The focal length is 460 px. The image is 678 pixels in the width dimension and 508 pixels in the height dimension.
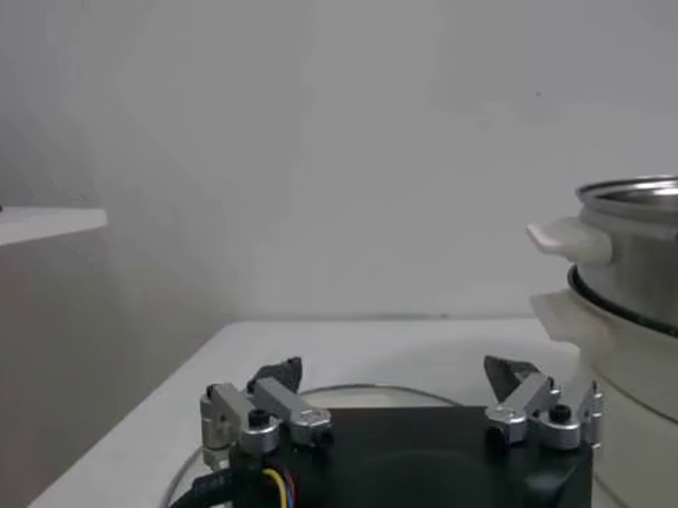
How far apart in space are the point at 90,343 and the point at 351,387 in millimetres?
543

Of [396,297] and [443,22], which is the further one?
[396,297]

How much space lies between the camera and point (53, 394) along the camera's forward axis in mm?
856

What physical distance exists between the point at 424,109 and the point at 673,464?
1.662ft

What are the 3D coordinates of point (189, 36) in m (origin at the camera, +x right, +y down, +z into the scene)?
(-0.211, -0.309, 0.661)

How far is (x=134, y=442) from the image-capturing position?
0.443m

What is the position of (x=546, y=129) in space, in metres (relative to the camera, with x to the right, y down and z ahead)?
(0.288, -0.174, 0.610)

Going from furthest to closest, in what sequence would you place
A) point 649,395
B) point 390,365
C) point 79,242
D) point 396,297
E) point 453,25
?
point 79,242 > point 396,297 > point 453,25 > point 390,365 > point 649,395

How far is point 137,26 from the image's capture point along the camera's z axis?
0.670 metres

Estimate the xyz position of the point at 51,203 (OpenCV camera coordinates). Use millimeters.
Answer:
(-460, -81, 760)

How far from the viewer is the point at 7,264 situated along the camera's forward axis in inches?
31.58

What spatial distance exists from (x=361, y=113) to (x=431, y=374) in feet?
1.215

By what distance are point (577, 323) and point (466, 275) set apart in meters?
0.378

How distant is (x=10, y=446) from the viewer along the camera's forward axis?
2.959 feet

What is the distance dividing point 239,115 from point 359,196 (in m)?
0.212

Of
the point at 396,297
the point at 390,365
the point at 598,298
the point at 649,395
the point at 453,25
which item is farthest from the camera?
the point at 396,297

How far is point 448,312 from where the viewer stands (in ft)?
2.275

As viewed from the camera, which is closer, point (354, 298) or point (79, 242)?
point (354, 298)

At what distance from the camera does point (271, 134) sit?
2.215 ft

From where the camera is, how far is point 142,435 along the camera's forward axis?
45.2 centimetres

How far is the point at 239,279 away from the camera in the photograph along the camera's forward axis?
74.0 cm

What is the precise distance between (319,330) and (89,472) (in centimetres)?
34.1

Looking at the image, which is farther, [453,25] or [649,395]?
[453,25]
